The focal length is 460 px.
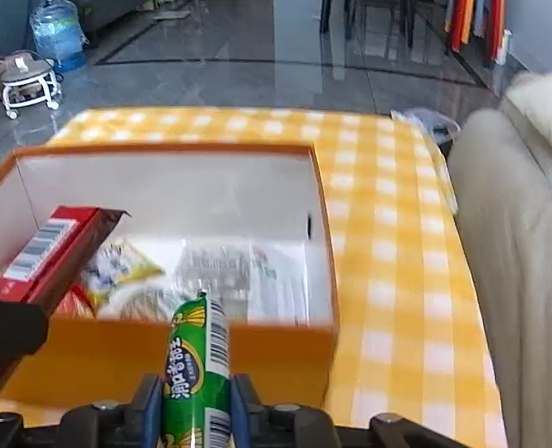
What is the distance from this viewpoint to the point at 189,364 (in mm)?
132

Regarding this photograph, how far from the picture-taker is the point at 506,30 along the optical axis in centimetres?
237.8

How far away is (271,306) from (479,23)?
8.379 ft

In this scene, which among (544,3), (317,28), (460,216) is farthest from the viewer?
(317,28)

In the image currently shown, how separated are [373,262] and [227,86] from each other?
1655 millimetres

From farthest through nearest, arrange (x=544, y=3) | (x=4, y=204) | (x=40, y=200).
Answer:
(x=544, y=3)
(x=40, y=200)
(x=4, y=204)

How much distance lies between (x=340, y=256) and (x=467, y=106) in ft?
5.85

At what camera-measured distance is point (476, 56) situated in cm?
250.7

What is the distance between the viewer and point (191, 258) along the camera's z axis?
0.44 meters

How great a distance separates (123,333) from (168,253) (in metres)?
0.21

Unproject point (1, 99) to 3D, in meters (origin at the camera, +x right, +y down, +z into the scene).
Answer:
(-1.219, -0.608, 1.823)

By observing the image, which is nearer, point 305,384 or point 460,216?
point 305,384

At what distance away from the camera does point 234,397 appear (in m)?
0.13

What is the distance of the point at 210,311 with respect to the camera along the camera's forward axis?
148mm

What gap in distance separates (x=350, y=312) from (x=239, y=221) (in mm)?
137

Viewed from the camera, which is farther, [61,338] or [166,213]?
[166,213]

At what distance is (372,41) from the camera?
2.66m

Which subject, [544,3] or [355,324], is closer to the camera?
[355,324]

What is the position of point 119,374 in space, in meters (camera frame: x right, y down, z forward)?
(-0.096, 0.093, 0.267)

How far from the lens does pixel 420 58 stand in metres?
2.44

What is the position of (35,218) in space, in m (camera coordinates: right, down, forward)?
(-0.251, -0.010, 0.446)

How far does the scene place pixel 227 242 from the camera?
463 mm

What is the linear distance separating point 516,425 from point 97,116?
75.4cm
